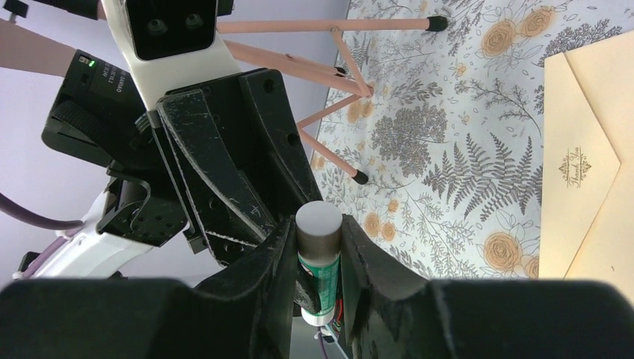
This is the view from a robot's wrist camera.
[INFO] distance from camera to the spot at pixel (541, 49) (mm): 321
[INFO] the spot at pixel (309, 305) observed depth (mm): 147
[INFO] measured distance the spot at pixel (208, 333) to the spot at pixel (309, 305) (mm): 108
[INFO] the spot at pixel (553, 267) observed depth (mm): 288
